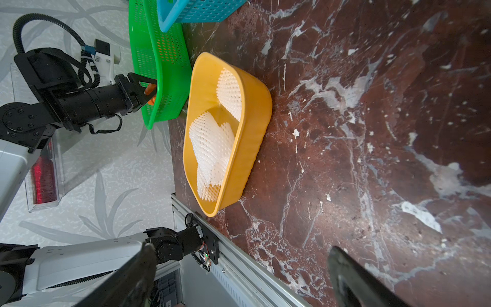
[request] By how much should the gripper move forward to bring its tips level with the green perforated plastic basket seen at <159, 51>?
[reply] About 36.8 cm
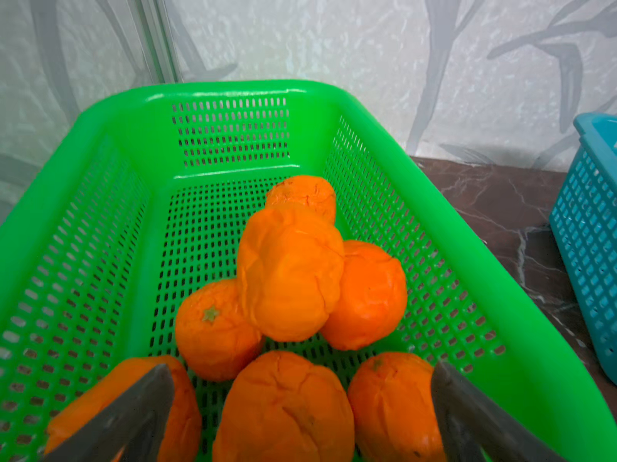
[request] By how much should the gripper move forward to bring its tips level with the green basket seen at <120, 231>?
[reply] About 13.6 cm
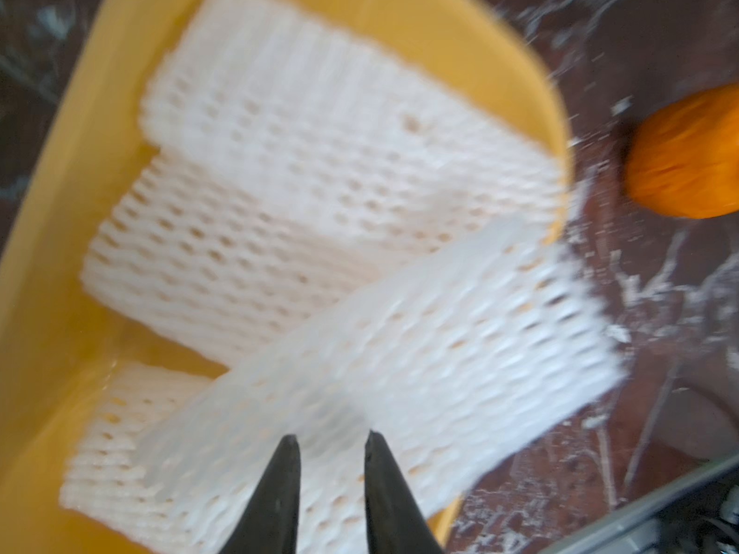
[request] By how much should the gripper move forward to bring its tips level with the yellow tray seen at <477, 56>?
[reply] About 7.5 cm
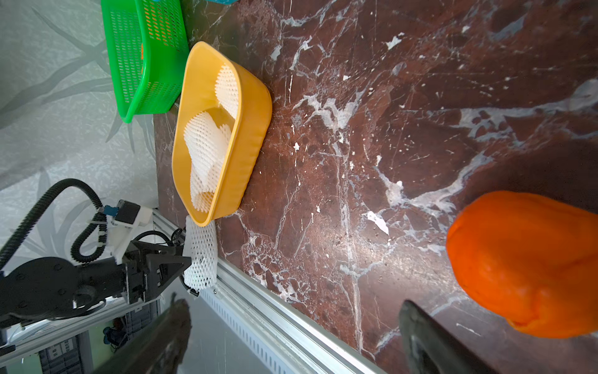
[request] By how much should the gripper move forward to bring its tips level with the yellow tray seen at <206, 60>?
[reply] About 28.8 cm
